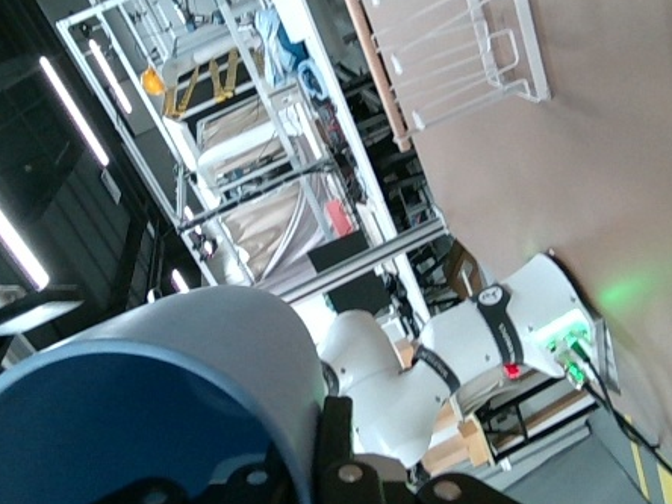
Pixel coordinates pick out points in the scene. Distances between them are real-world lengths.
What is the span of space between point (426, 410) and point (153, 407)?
2.433ft

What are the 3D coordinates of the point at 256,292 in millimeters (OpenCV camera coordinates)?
(-23, 12, 174)

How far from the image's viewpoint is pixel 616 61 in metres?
0.540

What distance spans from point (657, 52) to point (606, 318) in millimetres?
481

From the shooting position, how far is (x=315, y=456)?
13.3 cm

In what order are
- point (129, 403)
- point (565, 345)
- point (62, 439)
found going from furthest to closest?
1. point (565, 345)
2. point (129, 403)
3. point (62, 439)

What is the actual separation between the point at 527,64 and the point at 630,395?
1.807 feet

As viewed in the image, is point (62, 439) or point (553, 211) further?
point (553, 211)

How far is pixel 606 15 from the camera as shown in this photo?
522 millimetres

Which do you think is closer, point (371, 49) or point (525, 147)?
point (371, 49)

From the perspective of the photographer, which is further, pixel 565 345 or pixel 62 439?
pixel 565 345

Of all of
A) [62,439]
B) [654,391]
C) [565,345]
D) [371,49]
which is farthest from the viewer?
[565,345]

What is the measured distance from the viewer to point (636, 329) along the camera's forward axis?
2.539 feet

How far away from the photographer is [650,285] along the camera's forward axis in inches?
27.02

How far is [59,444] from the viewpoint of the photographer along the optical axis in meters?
0.162

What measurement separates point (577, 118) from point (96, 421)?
2.087 feet

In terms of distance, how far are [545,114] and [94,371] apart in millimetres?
689

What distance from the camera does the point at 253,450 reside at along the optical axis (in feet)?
0.687

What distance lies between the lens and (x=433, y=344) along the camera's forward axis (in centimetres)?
90.5

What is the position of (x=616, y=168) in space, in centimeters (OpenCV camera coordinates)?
(31.1, -9.2, 63.2)

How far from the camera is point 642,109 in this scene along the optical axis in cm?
53.8

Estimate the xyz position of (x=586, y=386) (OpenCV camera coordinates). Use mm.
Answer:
(413, 221, 963)

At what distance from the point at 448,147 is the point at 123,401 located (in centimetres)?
112.5
